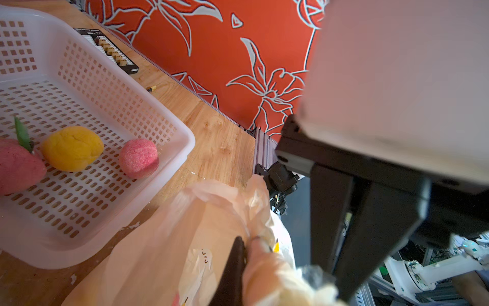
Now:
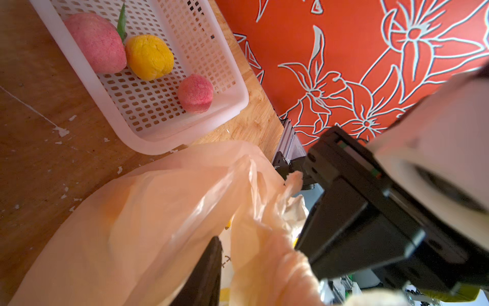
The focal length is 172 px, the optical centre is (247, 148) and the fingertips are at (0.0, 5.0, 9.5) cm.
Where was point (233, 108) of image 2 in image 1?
[181, 154]
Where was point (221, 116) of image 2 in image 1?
[169, 168]
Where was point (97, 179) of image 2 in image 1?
[47, 303]
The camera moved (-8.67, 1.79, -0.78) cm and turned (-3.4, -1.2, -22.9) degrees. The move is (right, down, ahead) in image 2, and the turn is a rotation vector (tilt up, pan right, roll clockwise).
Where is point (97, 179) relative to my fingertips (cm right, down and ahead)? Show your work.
Same point in image 1: (47, 303)
Lens distortion: small
Corrected for the turn = (47, 303) rotated by (3.4, 1.2, 22.9) degrees = (22, 200)
Parallax in x = 22 - 97 = -75 px
Pixels from centre = 22 - 247 = -225 px
Depth = (focal length * move right - pixels from centre * move ahead) / parallax = (172 * (-8.67) - (-225) * (-0.78)) / (-75) = (-1491.24 - 175.5) / (-75) = -1666.74 / (-75) = 22.2 cm
Right of the camera ≈ -19.4 cm
Down from the camera ≈ 3.8 cm
Offset = (right, down, depth) - fingertips = (-19.4, 3.8, 22.2) - (0.0, 5.0, 9.5) = (-19.4, -1.2, 12.7) cm
Between the fingers? no
